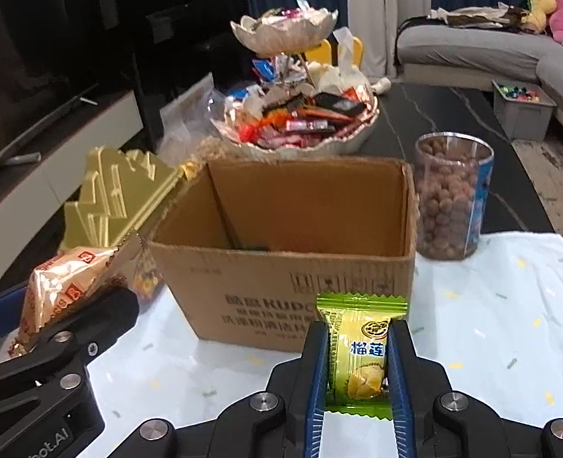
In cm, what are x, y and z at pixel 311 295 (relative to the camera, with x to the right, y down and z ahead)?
(2.4, 5.4, 29.8)

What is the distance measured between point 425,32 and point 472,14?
0.38 meters

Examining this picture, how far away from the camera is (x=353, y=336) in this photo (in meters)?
0.11

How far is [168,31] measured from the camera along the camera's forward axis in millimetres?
1578

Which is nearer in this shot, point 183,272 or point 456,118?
point 183,272

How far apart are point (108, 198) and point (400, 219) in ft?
1.17

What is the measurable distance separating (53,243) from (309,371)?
4.918 feet

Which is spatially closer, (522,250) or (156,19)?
(522,250)

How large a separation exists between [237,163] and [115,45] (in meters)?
1.62

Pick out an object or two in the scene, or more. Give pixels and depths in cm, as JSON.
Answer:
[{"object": "biscuit packet", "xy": [66, 281], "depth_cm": 12.8}, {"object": "green sweet packet", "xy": [358, 353], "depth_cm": 10.3}]

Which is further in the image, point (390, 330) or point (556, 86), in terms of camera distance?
point (556, 86)

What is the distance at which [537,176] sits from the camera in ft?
3.91

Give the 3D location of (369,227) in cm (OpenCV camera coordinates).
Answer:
(10.2, -0.2, 41.7)

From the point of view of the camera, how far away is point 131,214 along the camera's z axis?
1.453 ft

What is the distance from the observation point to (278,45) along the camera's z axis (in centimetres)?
56.9

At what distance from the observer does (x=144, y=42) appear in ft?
4.93

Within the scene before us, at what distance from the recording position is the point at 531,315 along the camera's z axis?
13.35 inches

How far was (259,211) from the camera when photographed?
446mm
